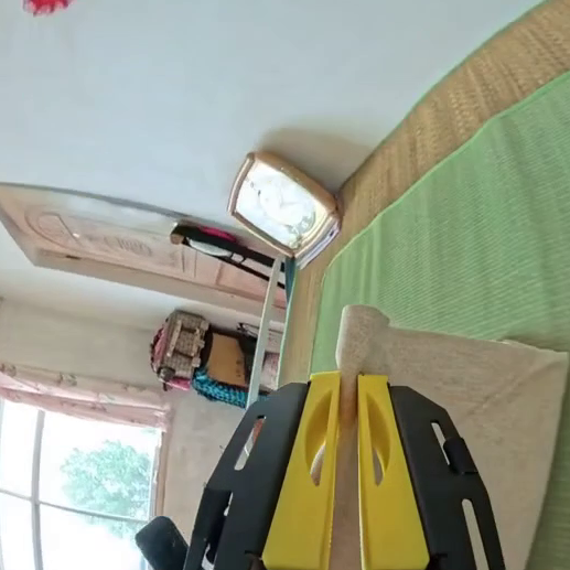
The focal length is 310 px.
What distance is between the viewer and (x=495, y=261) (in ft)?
1.303

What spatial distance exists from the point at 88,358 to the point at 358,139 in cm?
342.7

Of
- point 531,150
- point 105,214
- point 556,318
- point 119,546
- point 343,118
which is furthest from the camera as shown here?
point 119,546

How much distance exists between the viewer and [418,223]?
0.631 m

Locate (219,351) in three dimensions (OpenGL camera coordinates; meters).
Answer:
(-0.616, -0.588, -2.850)

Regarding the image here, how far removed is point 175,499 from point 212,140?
11.189ft

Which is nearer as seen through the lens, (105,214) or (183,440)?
(105,214)

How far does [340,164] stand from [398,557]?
1.181 m

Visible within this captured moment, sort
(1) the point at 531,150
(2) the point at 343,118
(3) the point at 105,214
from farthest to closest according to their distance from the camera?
(3) the point at 105,214 → (2) the point at 343,118 → (1) the point at 531,150

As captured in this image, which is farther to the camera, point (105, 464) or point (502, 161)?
point (105, 464)

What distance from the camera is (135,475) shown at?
2889 mm

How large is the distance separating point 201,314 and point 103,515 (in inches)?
102.60

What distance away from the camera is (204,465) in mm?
3019

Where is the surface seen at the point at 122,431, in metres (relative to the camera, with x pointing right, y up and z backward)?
(-1.895, -1.477, -3.027)

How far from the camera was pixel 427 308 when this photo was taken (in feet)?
1.678

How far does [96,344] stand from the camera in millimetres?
3188

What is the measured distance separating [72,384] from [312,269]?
3170 mm

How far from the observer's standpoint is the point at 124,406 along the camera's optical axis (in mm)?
3029

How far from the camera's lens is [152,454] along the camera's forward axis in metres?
3.017

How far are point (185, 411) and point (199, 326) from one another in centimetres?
115.5

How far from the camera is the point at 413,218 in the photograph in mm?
651

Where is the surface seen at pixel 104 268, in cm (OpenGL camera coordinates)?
(-145.4, 21.2, -238.0)

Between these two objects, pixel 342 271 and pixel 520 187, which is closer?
pixel 520 187
